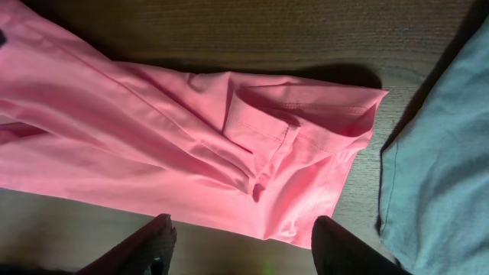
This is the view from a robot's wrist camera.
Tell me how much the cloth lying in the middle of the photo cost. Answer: Can't tell from the photo.
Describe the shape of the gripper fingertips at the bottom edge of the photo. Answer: They are dark, angled fingers with blunt, rounded ends.
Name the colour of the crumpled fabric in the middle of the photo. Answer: Pink.
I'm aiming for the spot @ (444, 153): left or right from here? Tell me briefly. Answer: Confirmed: right.
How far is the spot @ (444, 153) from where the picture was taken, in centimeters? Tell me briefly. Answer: I'd say 20.5 cm.
